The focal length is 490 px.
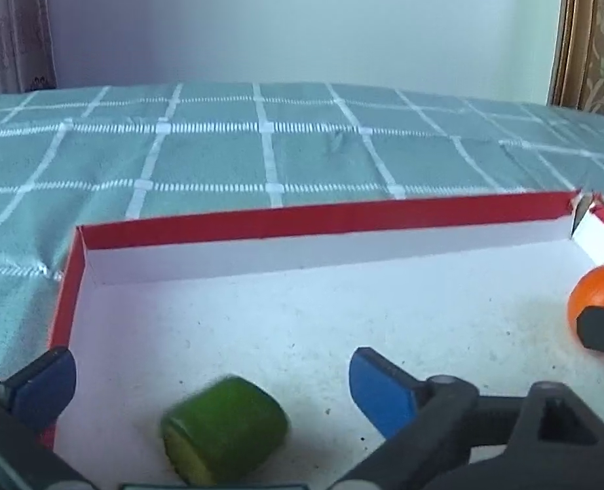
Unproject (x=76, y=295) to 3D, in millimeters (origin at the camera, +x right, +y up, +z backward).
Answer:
(-97, -22, -195)

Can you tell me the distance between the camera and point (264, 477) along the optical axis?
0.154 m

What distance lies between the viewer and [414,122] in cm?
49.0

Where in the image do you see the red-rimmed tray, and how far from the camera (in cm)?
[326, 216], 25.0 cm

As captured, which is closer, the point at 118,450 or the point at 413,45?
the point at 118,450

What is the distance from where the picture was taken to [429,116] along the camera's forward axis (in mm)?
515

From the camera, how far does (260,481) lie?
15.2 centimetres

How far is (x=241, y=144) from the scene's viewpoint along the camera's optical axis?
1.313 ft

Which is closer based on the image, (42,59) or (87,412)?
(87,412)

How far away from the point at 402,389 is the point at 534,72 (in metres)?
1.093

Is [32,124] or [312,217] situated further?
[32,124]

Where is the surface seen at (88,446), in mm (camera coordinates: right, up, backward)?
(-74, -74, -152)

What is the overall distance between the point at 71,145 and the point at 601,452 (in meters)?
0.410

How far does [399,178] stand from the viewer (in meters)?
0.371

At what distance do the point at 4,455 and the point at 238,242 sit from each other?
183 millimetres

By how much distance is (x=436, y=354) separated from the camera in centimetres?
21.2

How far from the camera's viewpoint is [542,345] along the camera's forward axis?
22.2 cm

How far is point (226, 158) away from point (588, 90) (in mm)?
905
